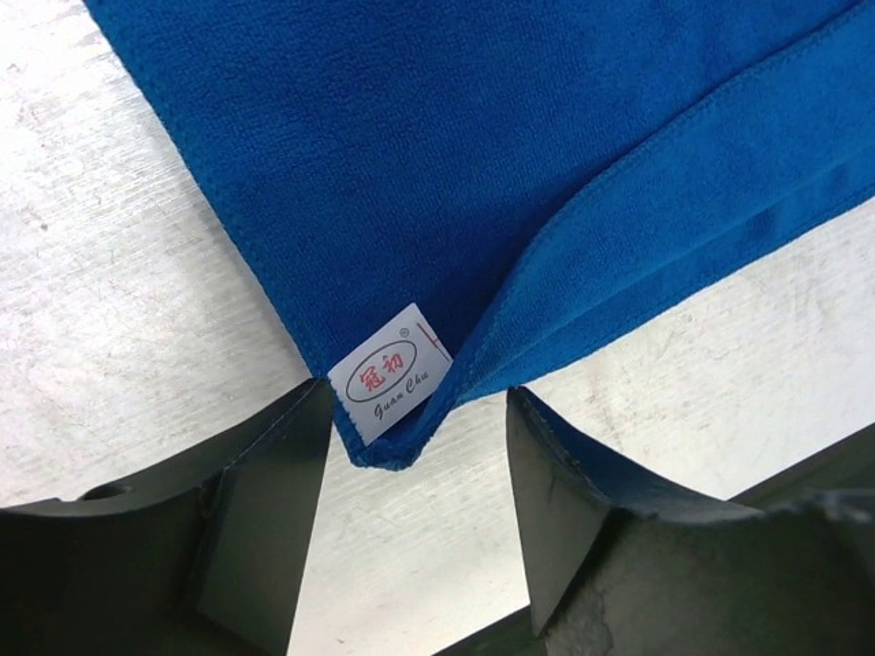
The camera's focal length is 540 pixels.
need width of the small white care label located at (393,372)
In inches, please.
1.3 in or so.
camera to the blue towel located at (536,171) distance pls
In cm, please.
15.4 cm, roughly.
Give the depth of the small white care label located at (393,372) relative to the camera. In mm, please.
Maybe 159 mm.
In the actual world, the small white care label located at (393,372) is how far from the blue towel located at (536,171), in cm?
About 7.1 cm.
